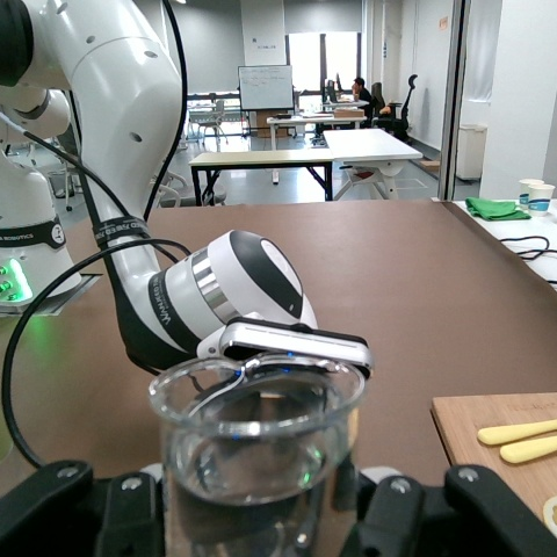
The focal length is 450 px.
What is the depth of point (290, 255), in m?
1.06
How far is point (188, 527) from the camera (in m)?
0.09
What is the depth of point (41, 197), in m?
0.81
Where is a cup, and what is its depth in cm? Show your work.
Position in the image: (261, 429)
Opposite edges: (163, 455), (349, 455)
Size in the image = 349 − 163 = 186 px
Actual size ≈ 4.4 cm
Depth = focal length × actual size ÷ size in the image = 450 × 4.4 ÷ 186 = 10.6 cm
